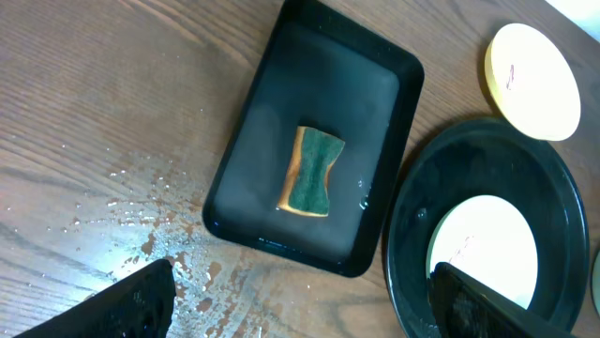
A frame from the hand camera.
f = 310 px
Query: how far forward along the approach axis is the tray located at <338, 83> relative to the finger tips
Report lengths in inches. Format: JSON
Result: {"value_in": 12.2}
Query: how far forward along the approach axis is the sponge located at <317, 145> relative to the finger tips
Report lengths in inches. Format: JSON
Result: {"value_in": 9.2}
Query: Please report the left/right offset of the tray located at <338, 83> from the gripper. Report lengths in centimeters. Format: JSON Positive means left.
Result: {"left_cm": -4.4}
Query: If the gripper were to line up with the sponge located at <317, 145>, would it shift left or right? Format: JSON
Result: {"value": "right"}
